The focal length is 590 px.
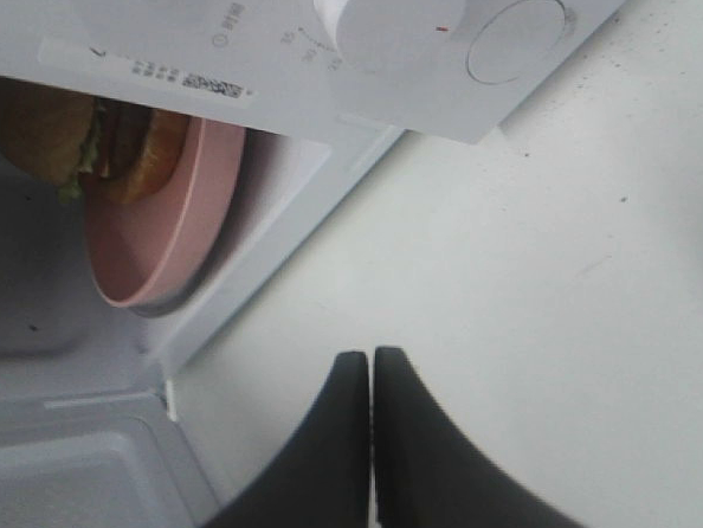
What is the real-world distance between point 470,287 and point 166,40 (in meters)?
0.160

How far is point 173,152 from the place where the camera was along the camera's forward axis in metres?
0.364

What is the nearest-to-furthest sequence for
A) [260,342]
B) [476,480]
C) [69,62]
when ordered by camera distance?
1. [476,480]
2. [69,62]
3. [260,342]

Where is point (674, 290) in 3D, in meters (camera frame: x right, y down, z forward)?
(0.106, 0.009, 0.196)

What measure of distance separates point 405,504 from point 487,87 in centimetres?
16.3

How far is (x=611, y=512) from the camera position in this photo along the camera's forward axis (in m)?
0.206

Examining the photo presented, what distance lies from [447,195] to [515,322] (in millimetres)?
67

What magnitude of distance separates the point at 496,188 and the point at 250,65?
0.127 metres

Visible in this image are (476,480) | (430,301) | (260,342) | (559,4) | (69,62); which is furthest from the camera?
(260,342)

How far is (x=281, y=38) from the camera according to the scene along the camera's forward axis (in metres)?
0.159

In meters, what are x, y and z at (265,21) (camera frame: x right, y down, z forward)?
(-0.022, -0.063, 0.152)

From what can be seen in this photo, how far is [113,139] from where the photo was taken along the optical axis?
0.351m

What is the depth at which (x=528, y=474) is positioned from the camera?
229 millimetres

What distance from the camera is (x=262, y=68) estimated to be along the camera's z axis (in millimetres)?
167

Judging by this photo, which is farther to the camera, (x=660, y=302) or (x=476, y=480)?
(x=660, y=302)

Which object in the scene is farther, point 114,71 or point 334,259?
point 334,259

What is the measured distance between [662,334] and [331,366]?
0.458 ft

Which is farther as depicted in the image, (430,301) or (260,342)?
(260,342)

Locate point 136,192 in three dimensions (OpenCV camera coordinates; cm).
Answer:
(-13.5, -4.5, 37.3)

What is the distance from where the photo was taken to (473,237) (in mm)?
257

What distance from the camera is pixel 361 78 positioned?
7.10 inches

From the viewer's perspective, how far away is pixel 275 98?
179 millimetres

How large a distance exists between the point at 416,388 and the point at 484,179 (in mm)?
171
